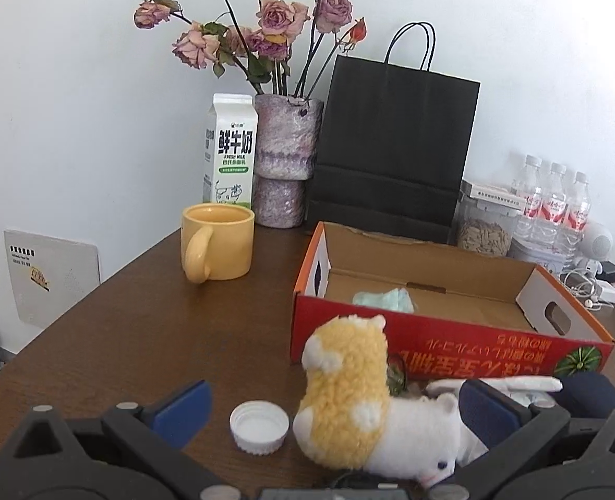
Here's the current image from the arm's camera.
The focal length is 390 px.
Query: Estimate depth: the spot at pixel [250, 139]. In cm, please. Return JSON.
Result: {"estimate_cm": 63.3}
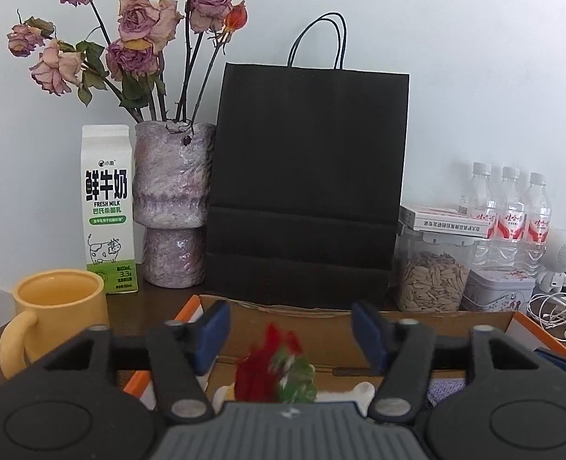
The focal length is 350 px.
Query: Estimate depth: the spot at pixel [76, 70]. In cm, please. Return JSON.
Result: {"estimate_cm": 35.5}
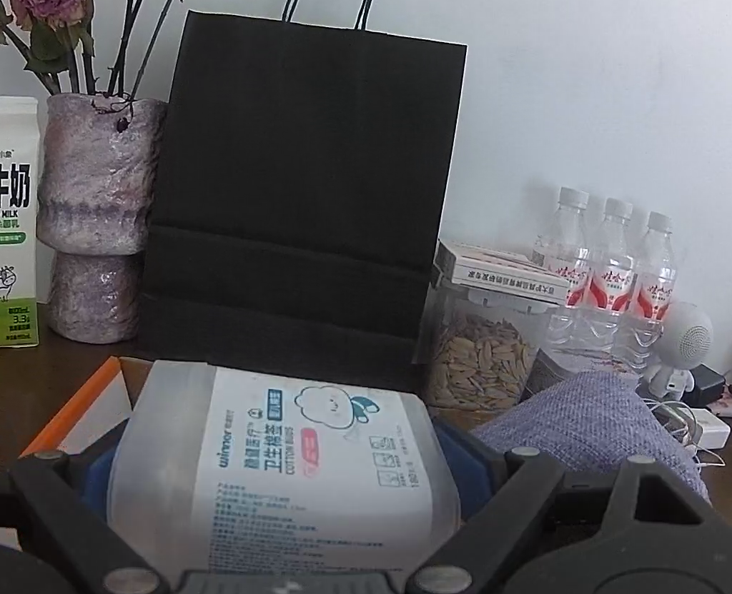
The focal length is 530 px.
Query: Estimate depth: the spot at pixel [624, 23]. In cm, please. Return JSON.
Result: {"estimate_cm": 52.6}
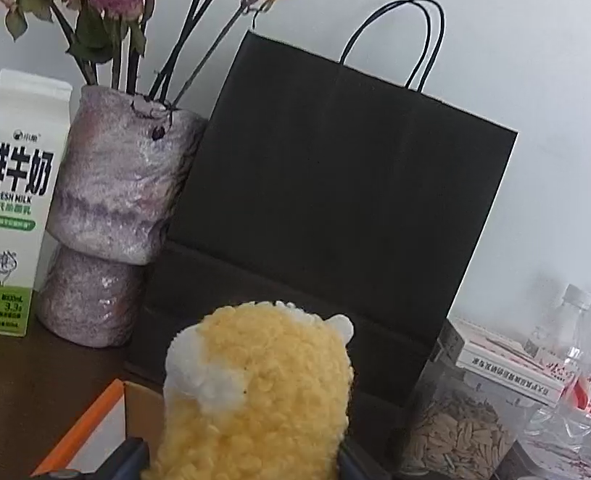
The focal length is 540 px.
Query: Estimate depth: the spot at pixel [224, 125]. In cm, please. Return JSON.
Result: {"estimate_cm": 45.8}
